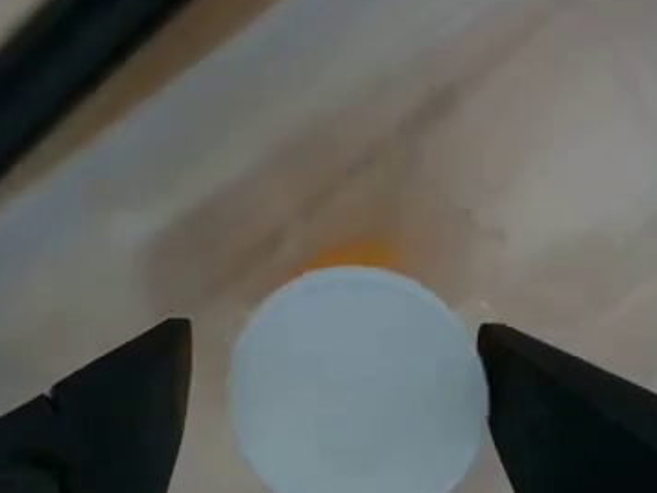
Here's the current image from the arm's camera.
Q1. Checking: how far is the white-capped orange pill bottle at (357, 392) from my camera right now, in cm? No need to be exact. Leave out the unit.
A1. 10

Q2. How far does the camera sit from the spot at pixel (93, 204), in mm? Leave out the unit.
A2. 166

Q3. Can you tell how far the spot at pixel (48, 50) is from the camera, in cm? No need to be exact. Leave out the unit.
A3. 16

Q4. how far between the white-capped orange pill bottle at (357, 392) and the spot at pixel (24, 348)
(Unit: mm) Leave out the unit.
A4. 120

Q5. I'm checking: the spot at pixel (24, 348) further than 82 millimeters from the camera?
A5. Yes

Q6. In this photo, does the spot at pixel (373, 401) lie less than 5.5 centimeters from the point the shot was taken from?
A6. No

